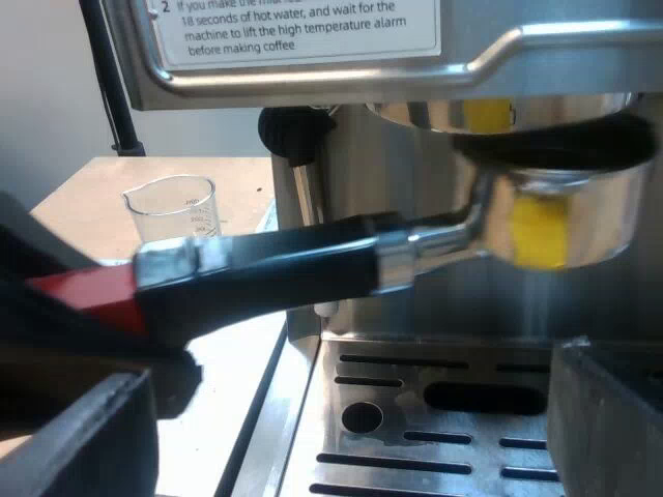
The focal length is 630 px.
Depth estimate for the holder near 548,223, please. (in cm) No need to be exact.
18

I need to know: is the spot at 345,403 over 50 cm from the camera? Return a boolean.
False

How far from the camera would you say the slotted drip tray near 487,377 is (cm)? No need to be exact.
31

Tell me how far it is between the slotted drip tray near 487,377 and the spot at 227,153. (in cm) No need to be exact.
94

